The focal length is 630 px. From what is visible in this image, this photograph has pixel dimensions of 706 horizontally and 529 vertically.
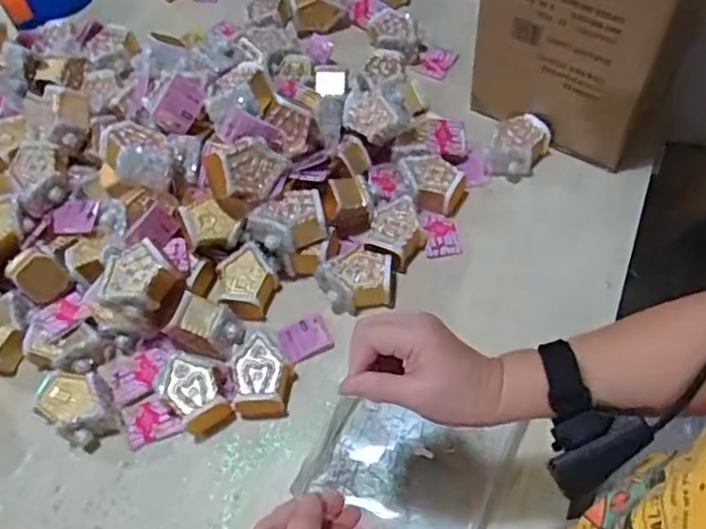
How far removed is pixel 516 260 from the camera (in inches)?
30.07

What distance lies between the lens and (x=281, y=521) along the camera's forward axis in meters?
0.423

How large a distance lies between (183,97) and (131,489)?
432 millimetres

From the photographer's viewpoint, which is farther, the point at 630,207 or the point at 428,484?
the point at 630,207

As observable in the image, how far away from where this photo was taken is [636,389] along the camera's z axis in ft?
1.411

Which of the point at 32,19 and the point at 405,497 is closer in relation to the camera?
the point at 405,497

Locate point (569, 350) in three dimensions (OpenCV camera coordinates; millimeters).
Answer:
(156, 62, 456)

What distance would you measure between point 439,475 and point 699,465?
1.223ft

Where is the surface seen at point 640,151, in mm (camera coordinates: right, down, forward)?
(527, -207, 1155)

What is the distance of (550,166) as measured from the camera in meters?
0.828

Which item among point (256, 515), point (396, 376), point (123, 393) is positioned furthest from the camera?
point (123, 393)

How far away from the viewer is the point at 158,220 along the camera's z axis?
0.709 metres

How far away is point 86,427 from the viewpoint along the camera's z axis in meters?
0.654

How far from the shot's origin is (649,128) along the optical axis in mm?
1116

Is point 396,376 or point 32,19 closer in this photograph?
point 396,376

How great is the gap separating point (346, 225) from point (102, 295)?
0.288 meters

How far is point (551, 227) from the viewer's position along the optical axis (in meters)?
0.795

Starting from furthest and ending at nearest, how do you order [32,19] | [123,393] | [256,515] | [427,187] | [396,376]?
1. [32,19]
2. [427,187]
3. [123,393]
4. [256,515]
5. [396,376]

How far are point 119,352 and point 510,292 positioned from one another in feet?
1.500

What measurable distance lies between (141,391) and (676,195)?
3.229 feet

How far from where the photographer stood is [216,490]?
64.1 cm

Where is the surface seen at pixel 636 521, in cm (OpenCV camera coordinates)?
(14.2, 12.9, 31.6)

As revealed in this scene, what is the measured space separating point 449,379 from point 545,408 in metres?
0.070
